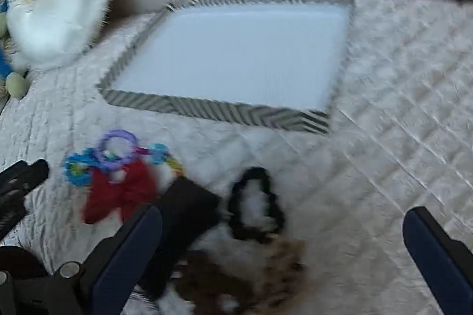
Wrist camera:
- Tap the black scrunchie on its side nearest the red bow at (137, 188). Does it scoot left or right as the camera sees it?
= right
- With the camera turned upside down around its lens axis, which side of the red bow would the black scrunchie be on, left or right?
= left
